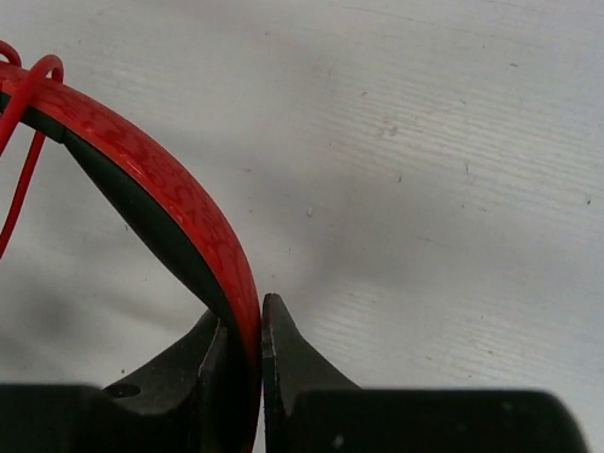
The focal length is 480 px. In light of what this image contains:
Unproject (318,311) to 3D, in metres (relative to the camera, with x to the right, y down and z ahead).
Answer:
(0.009, 0.045, 0.250)

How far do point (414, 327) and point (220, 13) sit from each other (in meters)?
0.187

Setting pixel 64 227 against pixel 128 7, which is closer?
pixel 128 7

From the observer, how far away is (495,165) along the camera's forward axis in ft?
0.735

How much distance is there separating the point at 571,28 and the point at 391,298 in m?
0.142

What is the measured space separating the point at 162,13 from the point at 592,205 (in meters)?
0.229

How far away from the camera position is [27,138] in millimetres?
278

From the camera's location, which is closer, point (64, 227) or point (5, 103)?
point (5, 103)

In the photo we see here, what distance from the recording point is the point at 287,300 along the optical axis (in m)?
0.253

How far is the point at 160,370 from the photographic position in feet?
0.270

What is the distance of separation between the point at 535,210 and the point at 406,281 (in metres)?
0.067

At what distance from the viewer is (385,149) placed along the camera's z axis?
0.234 meters

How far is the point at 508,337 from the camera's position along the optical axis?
0.757 ft

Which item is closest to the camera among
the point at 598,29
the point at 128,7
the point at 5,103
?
the point at 5,103

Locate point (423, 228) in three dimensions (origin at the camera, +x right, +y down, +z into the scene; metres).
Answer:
(0.058, 0.001, 0.234)

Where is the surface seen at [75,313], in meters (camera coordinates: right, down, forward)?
(-0.141, 0.054, 0.284)

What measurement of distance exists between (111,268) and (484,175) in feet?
0.686

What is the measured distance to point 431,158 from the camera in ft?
0.754

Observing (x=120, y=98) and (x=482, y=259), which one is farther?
(x=120, y=98)

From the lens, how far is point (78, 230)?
277mm

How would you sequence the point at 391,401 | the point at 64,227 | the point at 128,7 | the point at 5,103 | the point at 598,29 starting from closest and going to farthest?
the point at 391,401 → the point at 5,103 → the point at 598,29 → the point at 128,7 → the point at 64,227

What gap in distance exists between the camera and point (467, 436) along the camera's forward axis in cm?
3.4

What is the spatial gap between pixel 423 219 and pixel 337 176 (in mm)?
47
